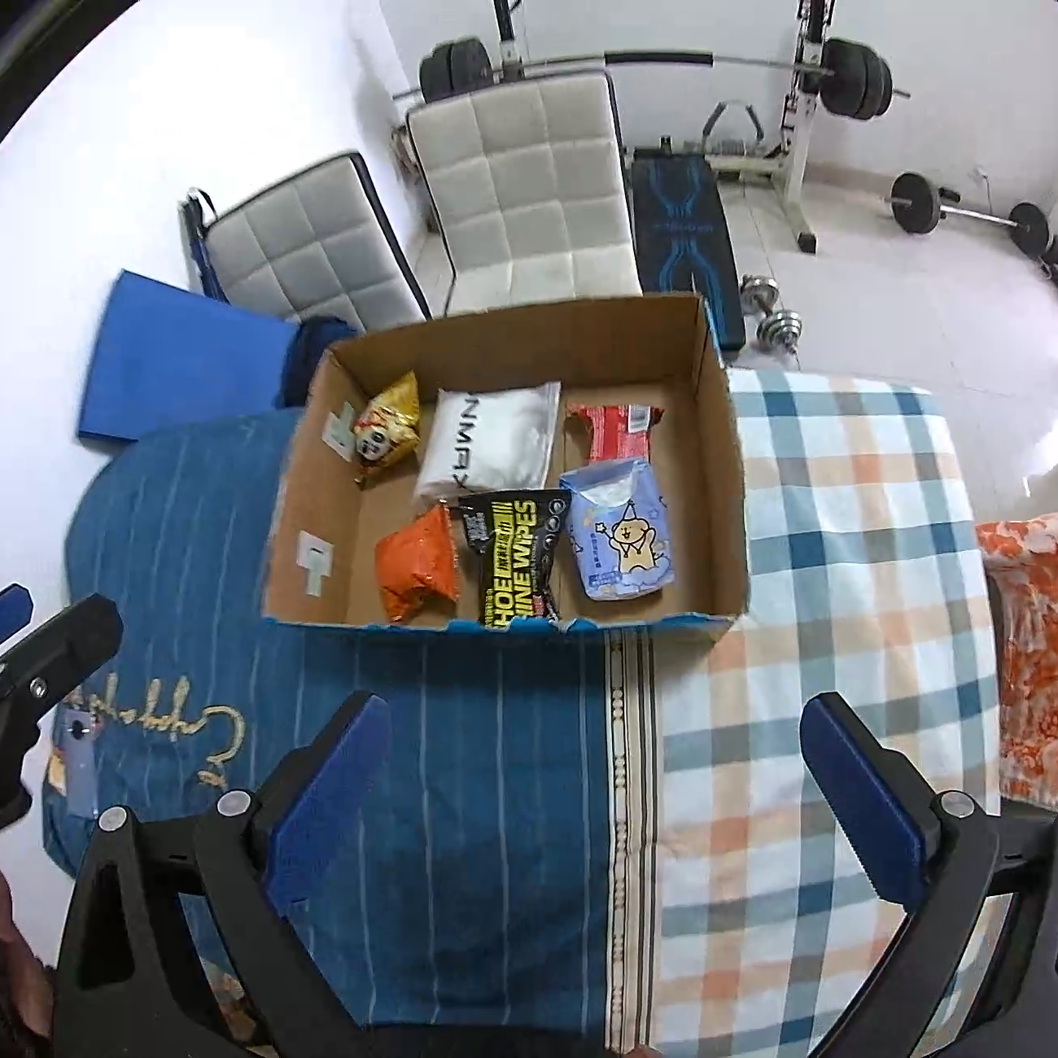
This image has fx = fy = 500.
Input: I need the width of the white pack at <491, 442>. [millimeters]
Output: It measures about 107 millimeters.
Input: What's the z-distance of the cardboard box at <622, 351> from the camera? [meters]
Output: The cardboard box at <622, 351> sits about 0.404 meters away.
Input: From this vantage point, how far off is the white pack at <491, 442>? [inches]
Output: 15.0 inches, roughly.
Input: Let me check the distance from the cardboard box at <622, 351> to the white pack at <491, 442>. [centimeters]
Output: It comes to 13.7 centimeters.
